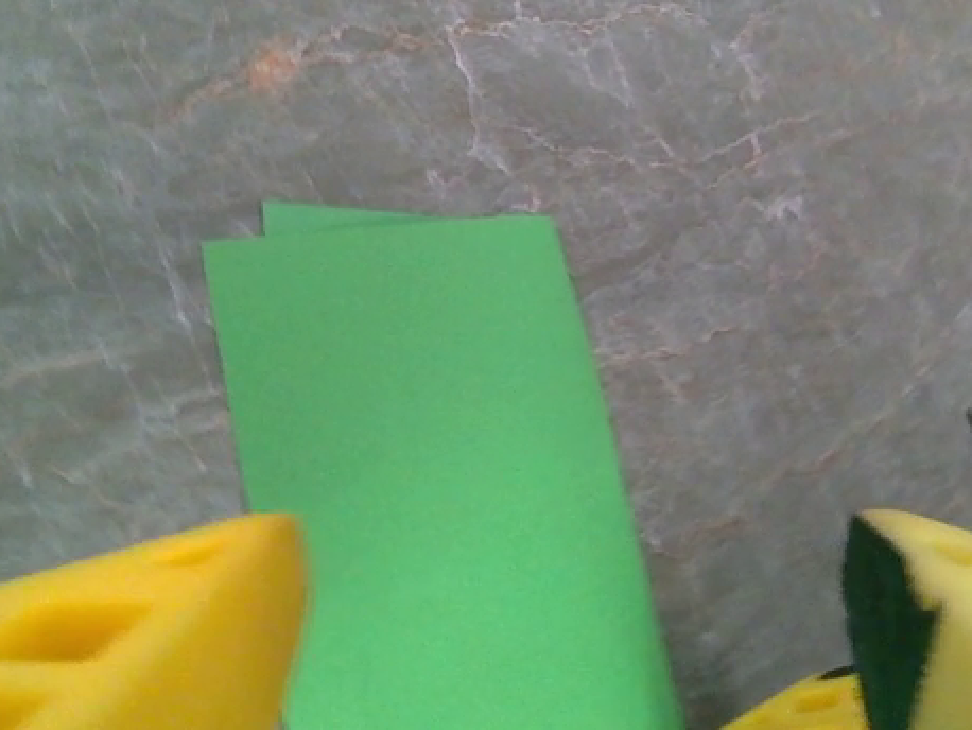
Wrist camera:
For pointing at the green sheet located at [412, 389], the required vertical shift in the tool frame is down.
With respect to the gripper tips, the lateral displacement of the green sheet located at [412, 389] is 4 cm left.
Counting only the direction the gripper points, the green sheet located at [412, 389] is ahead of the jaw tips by 11 cm.
